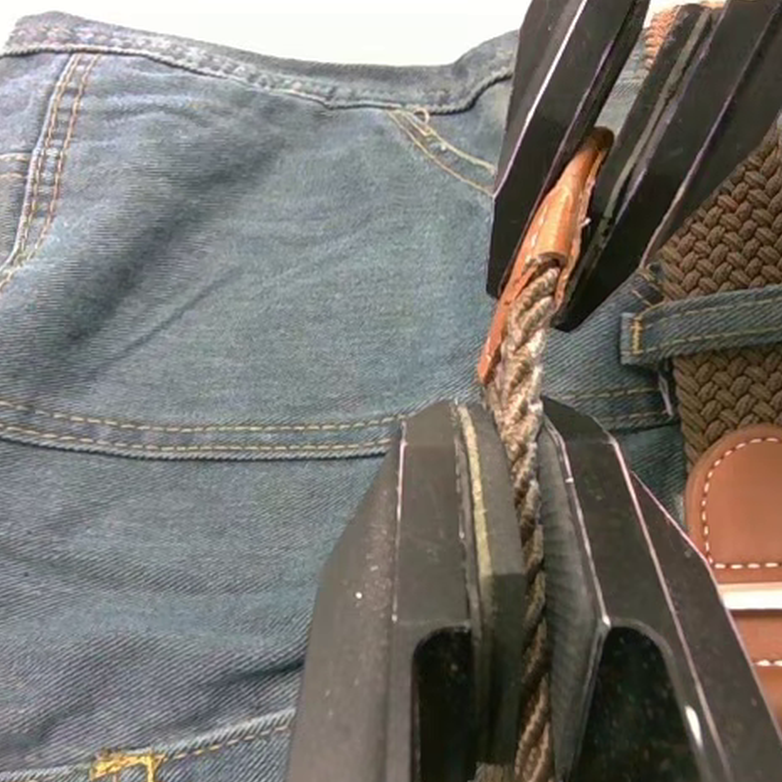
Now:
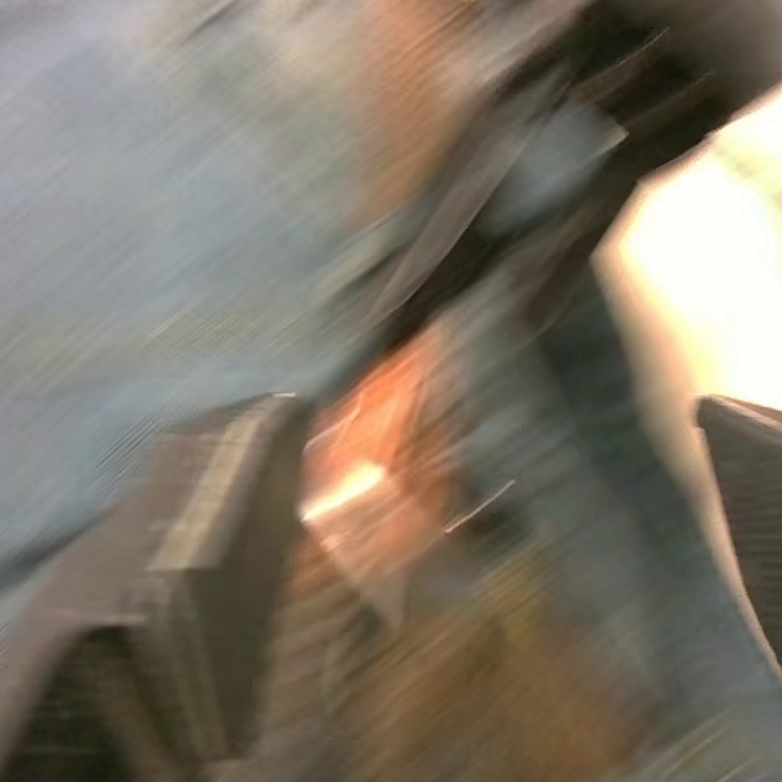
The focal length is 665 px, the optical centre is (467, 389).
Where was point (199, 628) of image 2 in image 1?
on the gripper
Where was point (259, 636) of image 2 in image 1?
on the gripper
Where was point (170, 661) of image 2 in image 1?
on the gripper
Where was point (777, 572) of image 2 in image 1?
on the gripper
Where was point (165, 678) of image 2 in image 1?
on the gripper
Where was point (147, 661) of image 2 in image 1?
on the gripper
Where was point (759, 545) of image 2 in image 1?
on the gripper
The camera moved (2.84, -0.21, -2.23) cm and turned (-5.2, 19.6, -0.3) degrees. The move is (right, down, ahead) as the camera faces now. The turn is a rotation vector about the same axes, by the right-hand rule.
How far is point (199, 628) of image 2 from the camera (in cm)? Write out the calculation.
Match in image 1: it moves with the camera, so can't triangulate
Estimated depth ≈ 6.0 cm
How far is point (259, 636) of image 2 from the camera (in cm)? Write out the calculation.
Match in image 1: it moves with the camera, so can't triangulate
Estimated depth ≈ 7.4 cm
